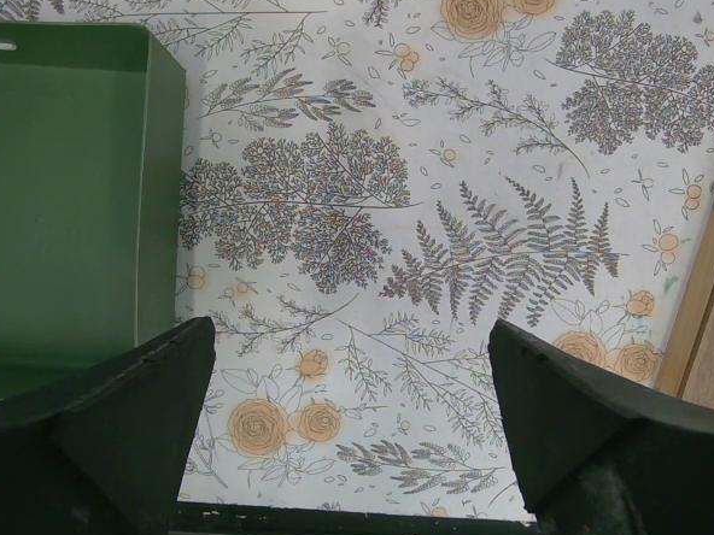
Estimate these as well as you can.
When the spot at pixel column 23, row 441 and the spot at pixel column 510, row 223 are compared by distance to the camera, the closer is the spot at pixel column 23, row 441.
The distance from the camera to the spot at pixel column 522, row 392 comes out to 11.7 centimetres.
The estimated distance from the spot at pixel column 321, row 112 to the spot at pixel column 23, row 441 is 26.3 centimetres.
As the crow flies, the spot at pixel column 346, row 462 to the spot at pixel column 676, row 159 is 29.3 centimetres.
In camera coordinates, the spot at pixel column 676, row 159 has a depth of 30.3 centimetres.
